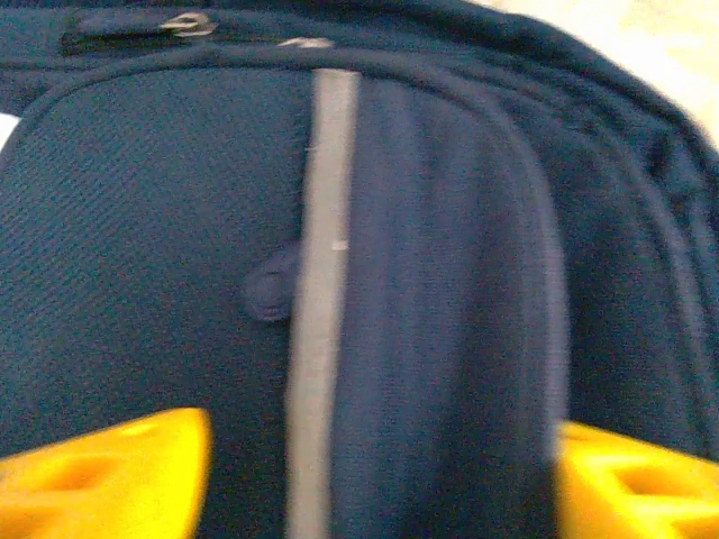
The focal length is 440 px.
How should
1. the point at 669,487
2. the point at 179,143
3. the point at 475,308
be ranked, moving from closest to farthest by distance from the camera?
the point at 669,487, the point at 475,308, the point at 179,143

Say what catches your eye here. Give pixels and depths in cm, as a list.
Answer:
- blue fabric (146, 225): 10.8 cm

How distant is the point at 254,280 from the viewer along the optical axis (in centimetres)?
9.9

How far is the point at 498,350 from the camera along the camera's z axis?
0.08 m

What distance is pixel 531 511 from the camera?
0.07 meters

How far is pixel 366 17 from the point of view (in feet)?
0.43

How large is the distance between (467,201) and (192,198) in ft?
0.21

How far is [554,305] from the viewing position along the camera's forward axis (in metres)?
0.08

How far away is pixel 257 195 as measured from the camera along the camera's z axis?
4.18 inches

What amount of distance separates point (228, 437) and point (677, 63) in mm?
176

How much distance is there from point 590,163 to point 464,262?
0.162ft

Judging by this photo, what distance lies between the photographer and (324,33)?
0.13 meters

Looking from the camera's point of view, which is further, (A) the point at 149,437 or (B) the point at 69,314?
(B) the point at 69,314

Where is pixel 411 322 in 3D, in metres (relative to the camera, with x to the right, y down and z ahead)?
(0.012, 0.010, 0.090)

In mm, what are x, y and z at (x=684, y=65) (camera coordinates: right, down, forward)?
(108, -68, 142)

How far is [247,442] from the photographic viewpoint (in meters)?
0.10

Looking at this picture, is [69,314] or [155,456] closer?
[155,456]

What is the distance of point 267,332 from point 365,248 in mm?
29
